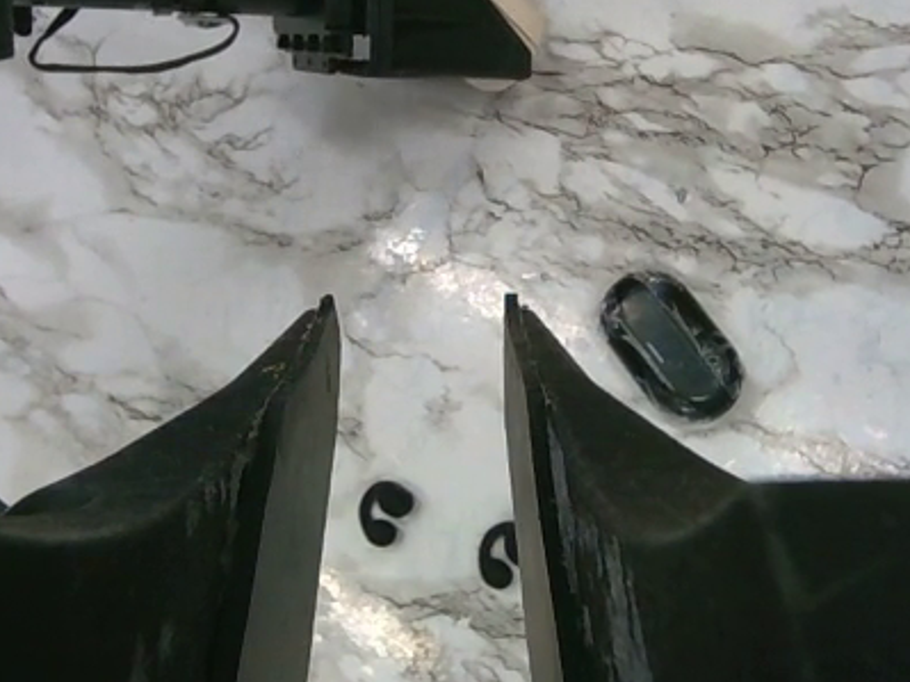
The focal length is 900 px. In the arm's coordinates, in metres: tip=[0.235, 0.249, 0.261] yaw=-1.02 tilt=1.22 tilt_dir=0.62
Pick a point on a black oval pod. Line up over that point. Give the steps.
Black oval pod: pixel (671, 343)
Spot straight below the gripper: (555, 456)
Gap right in the picture ≈ 0.050 m
Gap up in the picture ≈ 0.040 m
Picture right, in the arm's axes = (cos(yaw), sin(yaw)) = (cos(-1.02), sin(-1.02)) = (0.523, -0.852)
Picture up, in the arm's axes = (-sin(yaw), cos(yaw)) = (0.852, 0.523)
Move = gap right * picture right + gap up * picture up = 0.050 * (0.523, -0.852) + 0.040 * (0.852, 0.523) = (0.060, -0.022) m
Target = tip + move = (0.235, 0.249) + (0.060, -0.022) = (0.295, 0.227) m
Length of the move = sqrt(0.060^2 + (-0.022)^2) = 0.064 m
Already lined up (within 0.02 m)? 0.064 >= 0.02, so no
